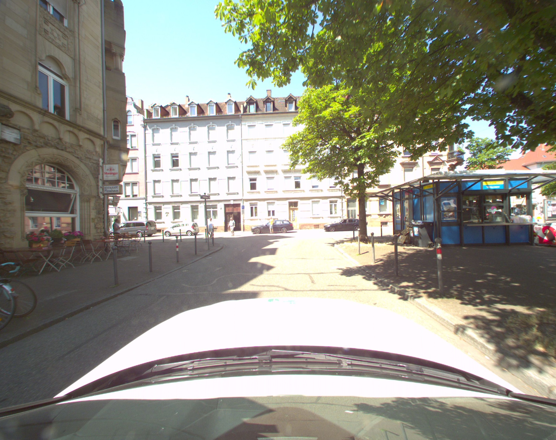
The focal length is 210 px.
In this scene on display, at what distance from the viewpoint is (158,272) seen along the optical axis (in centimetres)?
658

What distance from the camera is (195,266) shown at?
730 centimetres

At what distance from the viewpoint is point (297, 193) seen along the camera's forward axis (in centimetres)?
2790

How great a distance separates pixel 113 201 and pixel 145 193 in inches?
824

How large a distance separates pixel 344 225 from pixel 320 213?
5.40m

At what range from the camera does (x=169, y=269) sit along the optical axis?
691cm

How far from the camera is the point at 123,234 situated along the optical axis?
11277 mm

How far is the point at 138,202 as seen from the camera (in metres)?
28.7

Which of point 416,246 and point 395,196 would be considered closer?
point 416,246

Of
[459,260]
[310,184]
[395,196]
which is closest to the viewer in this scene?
[459,260]

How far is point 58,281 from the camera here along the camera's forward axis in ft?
17.8

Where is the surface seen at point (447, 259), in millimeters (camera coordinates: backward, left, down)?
(-6501, -5164, 1245)

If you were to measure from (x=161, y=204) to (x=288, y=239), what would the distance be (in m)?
22.0

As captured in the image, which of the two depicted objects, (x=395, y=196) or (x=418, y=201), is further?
(x=395, y=196)

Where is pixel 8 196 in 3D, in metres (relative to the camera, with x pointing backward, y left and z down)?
(-6.26, 8.22, -0.67)

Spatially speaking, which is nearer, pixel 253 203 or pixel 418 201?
pixel 418 201

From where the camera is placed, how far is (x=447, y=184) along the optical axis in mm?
8487

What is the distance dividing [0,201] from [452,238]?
15450 millimetres

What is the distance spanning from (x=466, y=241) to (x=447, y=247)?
3.19 ft

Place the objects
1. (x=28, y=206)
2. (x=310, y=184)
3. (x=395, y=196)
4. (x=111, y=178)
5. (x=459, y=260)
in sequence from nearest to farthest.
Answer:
1. (x=459, y=260)
2. (x=28, y=206)
3. (x=111, y=178)
4. (x=395, y=196)
5. (x=310, y=184)

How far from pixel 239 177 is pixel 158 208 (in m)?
12.1

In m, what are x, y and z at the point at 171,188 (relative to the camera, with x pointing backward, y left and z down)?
(-28.67, 15.17, -4.17)

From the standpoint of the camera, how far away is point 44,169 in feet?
24.9
